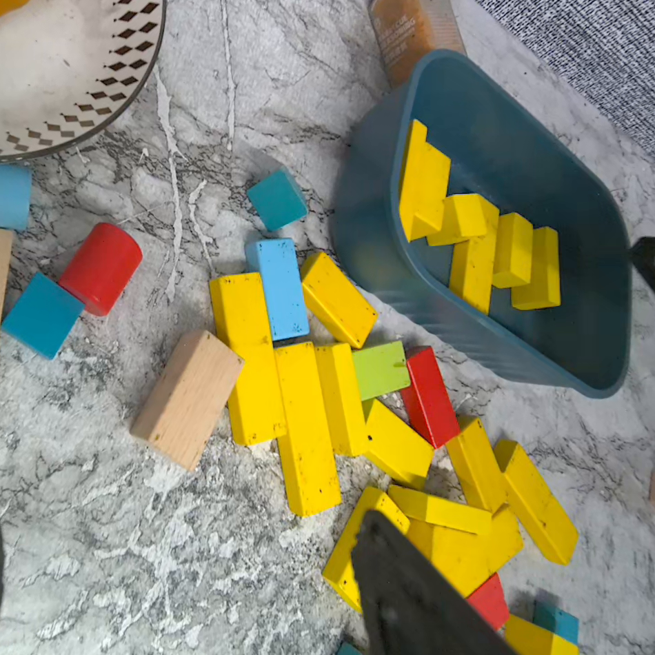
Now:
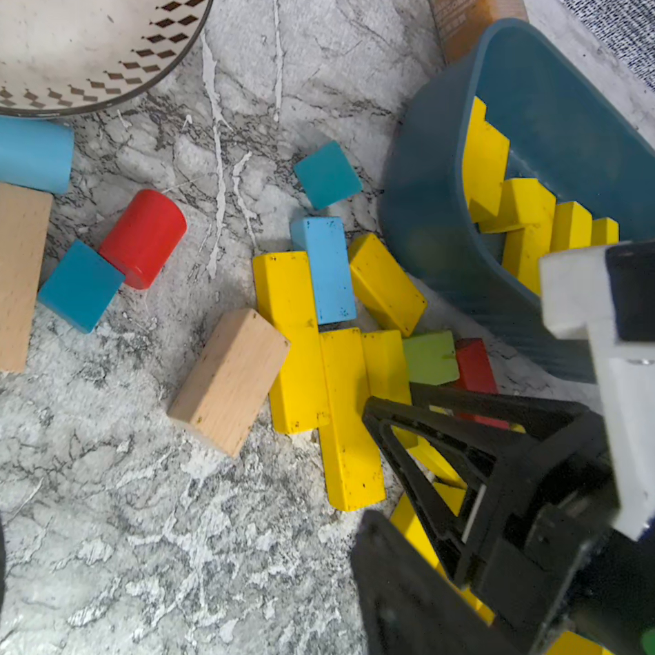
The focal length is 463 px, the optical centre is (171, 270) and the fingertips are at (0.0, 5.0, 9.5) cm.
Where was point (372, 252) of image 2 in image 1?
[323, 269]
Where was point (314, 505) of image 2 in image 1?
[274, 512]
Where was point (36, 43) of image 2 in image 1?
out of view
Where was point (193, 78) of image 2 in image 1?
[148, 113]
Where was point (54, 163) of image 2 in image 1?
[12, 202]
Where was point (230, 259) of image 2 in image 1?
[188, 282]
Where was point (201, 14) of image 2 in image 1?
[150, 58]
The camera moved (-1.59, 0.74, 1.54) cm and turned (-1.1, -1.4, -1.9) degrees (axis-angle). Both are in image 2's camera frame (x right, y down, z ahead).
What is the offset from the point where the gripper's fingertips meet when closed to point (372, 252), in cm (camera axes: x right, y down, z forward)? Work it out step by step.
In image 1: (323, 269)
Lens distortion: small
Without the rotation = (323, 269) rotated by (1.1, 1.4, 1.9) degrees = (336, 265)
Shift in x = 336 - 372 = -36 px
Pixels from centre = 336 - 171 = 165 px
Depth = (focal length · move right - pixels from centre · move ahead) / shift = (463 · (-1.59) - 165 · 1.54) / (-36) = (-736.17 - 254.1) / (-36) = -990.27 / (-36) = 27.5 cm
Right of the camera = (x - centre x) · depth / focal length = (372 - 171) · 27.5 / 463 = 11.9 cm
Down from the camera = (y - centre y) · depth / focal length = (252 - 270) · 27.5 / 463 = -1.1 cm
Offset = (right, down, depth) - fingertips = (11.9, -1.1, 27.5) - (0.0, 5.0, 9.5) = (11.9, -6.1, 18.0) cm
Is that point where the fingertips would close? no
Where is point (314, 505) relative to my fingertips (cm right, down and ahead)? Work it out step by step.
In image 1: (274, 512)
Lens distortion: small
Without the rotation = (274, 512) rotated by (1.1, 1.4, 1.9) degrees = (277, 506)
Shift in x = 277 - 314 = -37 px
Pixels from centre = 277 - 171 = 106 px
Depth = (focal length · move right - pixels from centre · move ahead) / shift = (463 · (-1.59) - 106 · 1.54) / (-37) = (-736.17 - 163.24) / (-37) = -899.41 / (-37) = 24.3 cm
Right of the camera ≈ 7.4 cm
Down from the camera ≈ 11.5 cm
Offset = (right, down, depth) - fingertips = (7.4, 11.5, 24.3) - (0.0, 5.0, 9.5) = (7.4, 6.5, 14.8) cm
Is that point where the fingertips would close? no
